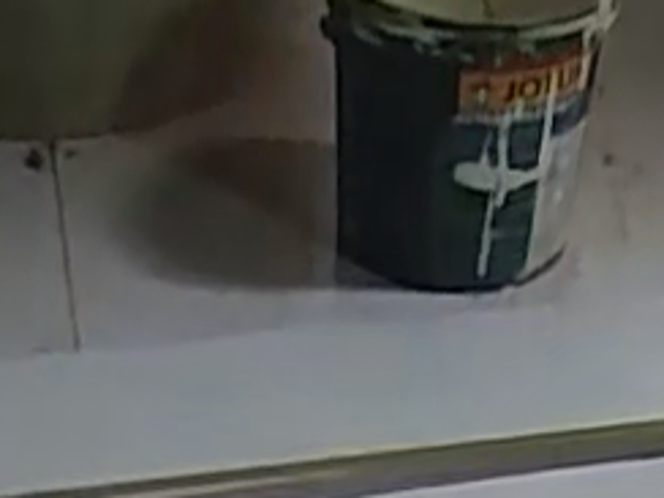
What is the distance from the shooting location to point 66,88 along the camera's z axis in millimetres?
1075

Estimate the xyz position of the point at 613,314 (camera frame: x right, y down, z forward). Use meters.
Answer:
(0.150, 0.035, 0.855)

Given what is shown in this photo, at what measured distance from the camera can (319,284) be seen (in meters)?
0.967

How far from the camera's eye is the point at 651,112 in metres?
1.121

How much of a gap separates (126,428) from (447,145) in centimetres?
22.3

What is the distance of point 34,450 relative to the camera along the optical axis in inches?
33.09

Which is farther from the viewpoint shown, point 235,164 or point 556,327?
point 235,164

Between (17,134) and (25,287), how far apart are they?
0.228 m

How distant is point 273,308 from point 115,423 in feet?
0.410

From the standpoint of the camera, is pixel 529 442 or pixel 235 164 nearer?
pixel 529 442

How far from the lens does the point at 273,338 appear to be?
0.856 metres

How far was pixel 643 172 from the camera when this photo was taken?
42.76 inches

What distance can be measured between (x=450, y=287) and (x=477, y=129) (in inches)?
4.69

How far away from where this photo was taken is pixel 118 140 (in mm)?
1062

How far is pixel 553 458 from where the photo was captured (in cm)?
79.4

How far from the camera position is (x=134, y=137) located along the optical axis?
1.082 metres

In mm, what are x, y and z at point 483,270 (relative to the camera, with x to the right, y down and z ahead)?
(87, 12, 928)

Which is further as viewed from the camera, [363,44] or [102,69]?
[102,69]

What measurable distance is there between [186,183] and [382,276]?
0.134m

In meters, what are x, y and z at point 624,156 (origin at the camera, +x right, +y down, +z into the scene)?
(0.196, -0.062, 1.082)

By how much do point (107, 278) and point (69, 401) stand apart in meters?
0.152
